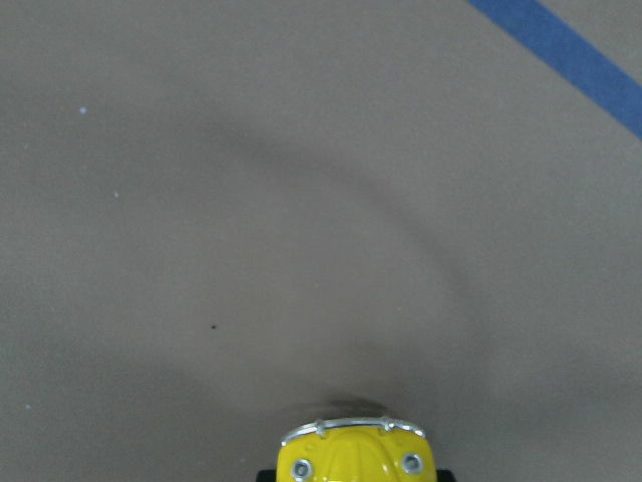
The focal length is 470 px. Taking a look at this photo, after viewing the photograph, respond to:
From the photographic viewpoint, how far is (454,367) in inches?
6.13

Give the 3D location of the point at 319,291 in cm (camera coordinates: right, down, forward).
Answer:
(0.0, 1.5, 14.5)

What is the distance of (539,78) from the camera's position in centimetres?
12.7

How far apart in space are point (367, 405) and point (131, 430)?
0.266ft

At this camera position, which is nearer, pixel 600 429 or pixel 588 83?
pixel 588 83

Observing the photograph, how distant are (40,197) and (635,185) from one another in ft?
0.57

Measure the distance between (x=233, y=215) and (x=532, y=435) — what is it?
0.430 feet

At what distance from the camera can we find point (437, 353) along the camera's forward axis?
15.4cm

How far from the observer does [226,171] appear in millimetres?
132

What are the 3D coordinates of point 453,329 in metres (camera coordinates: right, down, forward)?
(0.043, 0.028, 0.151)

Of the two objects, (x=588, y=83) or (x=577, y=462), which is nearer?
(x=588, y=83)

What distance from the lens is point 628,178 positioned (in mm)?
137

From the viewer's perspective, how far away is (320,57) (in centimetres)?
12.3

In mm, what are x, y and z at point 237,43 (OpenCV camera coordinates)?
(-22, -52, 121)

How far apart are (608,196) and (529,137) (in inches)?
1.25

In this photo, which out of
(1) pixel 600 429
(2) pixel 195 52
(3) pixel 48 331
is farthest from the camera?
(1) pixel 600 429

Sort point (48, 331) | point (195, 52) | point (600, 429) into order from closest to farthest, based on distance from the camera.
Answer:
point (195, 52)
point (48, 331)
point (600, 429)

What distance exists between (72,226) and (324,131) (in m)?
0.08

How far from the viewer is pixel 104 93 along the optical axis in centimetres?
12.4

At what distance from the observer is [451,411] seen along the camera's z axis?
0.16 meters

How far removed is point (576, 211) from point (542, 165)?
0.062ft

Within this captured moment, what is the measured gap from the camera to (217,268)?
0.14 meters

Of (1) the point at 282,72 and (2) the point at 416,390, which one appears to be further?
(2) the point at 416,390
